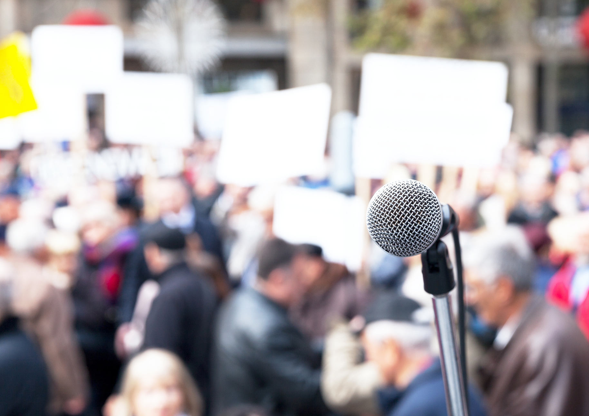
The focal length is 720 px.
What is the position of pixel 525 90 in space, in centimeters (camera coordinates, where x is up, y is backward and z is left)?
(411, -2534, -808)

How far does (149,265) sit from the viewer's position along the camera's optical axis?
463cm

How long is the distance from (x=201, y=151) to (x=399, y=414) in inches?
428

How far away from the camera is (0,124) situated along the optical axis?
23.5 feet

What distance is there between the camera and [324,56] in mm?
23558

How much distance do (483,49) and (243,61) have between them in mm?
7784

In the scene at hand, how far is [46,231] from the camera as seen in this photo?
449cm

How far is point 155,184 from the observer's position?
251 inches

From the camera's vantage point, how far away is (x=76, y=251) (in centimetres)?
462

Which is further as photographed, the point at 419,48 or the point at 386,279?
the point at 419,48

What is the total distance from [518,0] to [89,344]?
1274 centimetres

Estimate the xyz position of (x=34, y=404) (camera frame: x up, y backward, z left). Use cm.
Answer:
(-80, -291, 105)

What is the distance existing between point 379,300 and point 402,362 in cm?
29

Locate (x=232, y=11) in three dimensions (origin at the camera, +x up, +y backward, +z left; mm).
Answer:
(6578, -24089, 2086)

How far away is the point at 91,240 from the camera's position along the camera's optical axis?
550cm

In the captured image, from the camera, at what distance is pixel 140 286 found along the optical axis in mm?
4725

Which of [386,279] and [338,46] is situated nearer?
[386,279]

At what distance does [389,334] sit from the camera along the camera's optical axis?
2628mm

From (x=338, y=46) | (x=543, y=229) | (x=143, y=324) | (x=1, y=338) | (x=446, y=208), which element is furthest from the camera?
(x=338, y=46)

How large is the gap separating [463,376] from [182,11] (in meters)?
17.4

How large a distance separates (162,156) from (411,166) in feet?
11.8

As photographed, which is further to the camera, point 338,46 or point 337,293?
point 338,46

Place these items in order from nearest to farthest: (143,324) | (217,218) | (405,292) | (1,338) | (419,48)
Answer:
(1,338)
(405,292)
(143,324)
(217,218)
(419,48)
